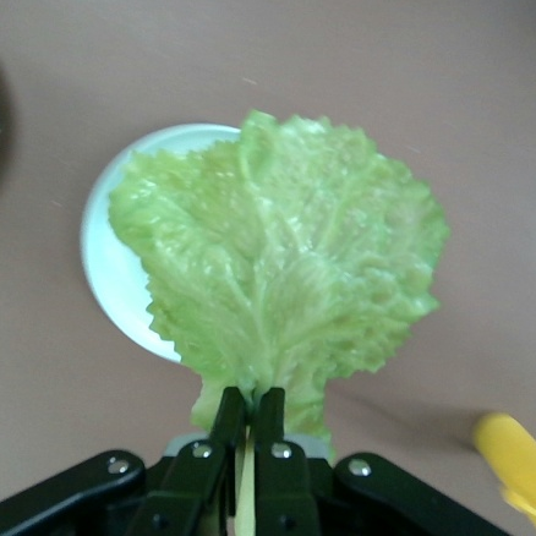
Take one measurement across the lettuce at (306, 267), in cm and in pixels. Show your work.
Physical size: about 10.4 cm
Opposite edges: (152, 328), (442, 214)
Size in the image = sqrt((442 - 152)^2 + (328 - 214)^2) = 312 px
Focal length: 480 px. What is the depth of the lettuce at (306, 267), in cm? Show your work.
Depth = focal length * physical size / size in the image = 480 * 10.4 / 312 = 16.0 cm
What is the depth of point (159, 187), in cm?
15.2
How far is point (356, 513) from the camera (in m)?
0.10
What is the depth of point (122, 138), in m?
0.38
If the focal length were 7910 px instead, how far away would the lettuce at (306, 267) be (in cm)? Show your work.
Depth = focal length * physical size / size in the image = 7910 * 10.4 / 312 = 263.7 cm
